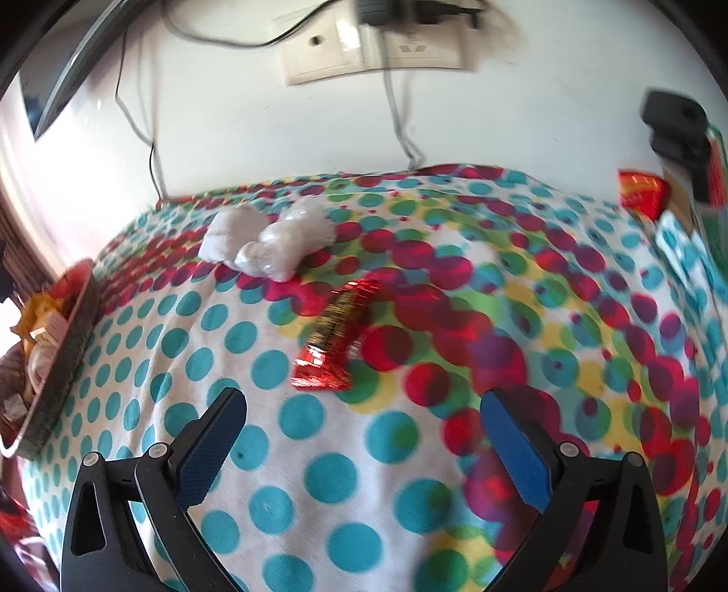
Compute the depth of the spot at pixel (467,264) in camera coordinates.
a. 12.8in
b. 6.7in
b
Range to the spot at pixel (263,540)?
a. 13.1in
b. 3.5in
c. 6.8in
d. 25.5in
b
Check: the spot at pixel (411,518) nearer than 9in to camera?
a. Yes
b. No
a
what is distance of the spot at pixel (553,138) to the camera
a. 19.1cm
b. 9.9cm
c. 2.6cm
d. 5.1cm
a
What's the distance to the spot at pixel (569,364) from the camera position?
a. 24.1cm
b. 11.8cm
b
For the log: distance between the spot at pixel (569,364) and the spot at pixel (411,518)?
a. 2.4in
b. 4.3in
b
